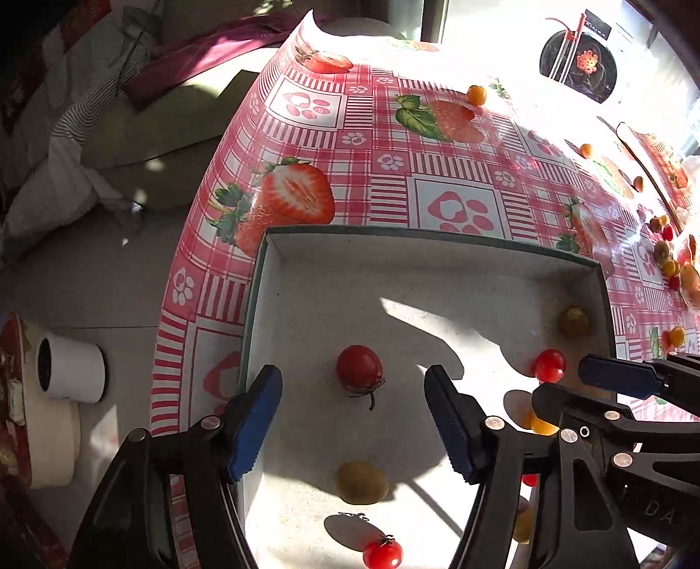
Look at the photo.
> If I'm looking through this camera, how far away is pixel 290,291? (Unit: inches)
6 inches.
> Give me the range from the camera to pixel 386,85. (Unit: inches)
9 inches.
> Say whether pixel 532,170 sits closer to the lens than pixel 322,239 does. (Y/N)
N.
> Less than 10 inches between the lens and pixel 538,342? (Y/N)
Y.
> For this image, is pixel 430,146 less than 3.5 inches away from the camera? (Y/N)
N.
> What is the true 3D distance from pixel 322,239 to pixel 501,401? (Unit: inches)
5 inches.
> Is the camera more than 3 inches away from pixel 501,401? (Y/N)
Y.
> What is the direct line distance between pixel 532,170 and pixel 290,291? (Unit: inches)
9 inches.
